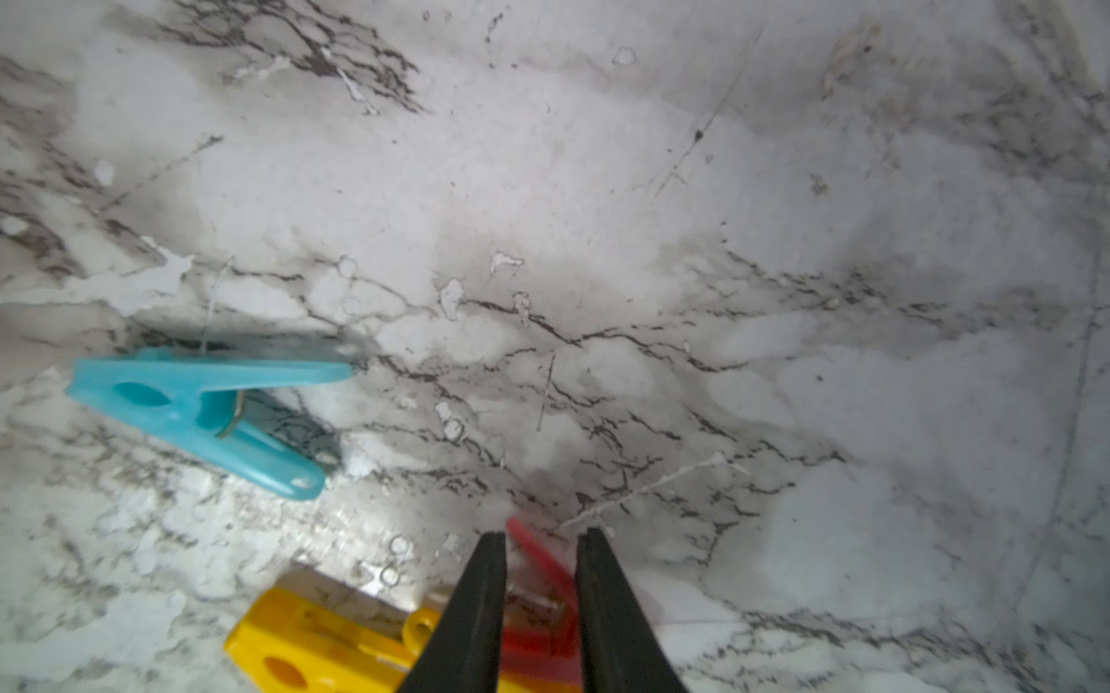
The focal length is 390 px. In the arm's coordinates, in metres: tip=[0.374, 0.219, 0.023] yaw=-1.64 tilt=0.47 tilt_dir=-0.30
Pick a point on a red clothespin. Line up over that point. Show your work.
Red clothespin: at (541, 564)
Spot straight below the gripper: (538, 534)
Error right in the picture ≈ 0.001 m
Error up in the picture ≈ -0.008 m
Picture right, in the arm's axes = (cos(yaw), sin(yaw)) = (cos(-1.64), sin(-1.64)) = (-0.069, -0.998)
Picture up, in the arm's axes = (-sin(yaw), cos(yaw)) = (0.998, -0.069)
Move = error right × picture right + error up × picture up = 0.001 × (-0.069, -0.998) + (-0.008) × (0.998, -0.069) = (-0.008, 0.000) m
Goal = tip + move = (0.374, 0.219) + (-0.008, 0.000) = (0.366, 0.219) m
Distance to move = √((-0.008)² + 0.000²) = 0.008 m
Lined up to begin with (within 0.02 m)? 0.008 < 0.02, so yes
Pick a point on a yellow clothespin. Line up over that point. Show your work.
Yellow clothespin: at (313, 647)
Spot straight below the gripper: (538, 534)
Error right in the picture ≈ -0.055 m
Error up in the picture ≈ -0.020 m
Picture right, in the arm's axes = (cos(yaw), sin(yaw)) = (cos(-1.64), sin(-1.64)) = (-0.069, -0.998)
Picture up, in the arm's axes = (-sin(yaw), cos(yaw)) = (0.998, -0.069)
Move = error right × picture right + error up × picture up = -0.055 × (-0.069, -0.998) + (-0.020) × (0.998, -0.069) = (-0.016, 0.056) m
Goal = tip + move = (0.374, 0.219) + (-0.016, 0.056) = (0.358, 0.275) m
Distance to move = √((-0.016)² + 0.056²) = 0.058 m
Lined up to begin with (within 0.02 m)? 0.058 ≥ 0.02, so no
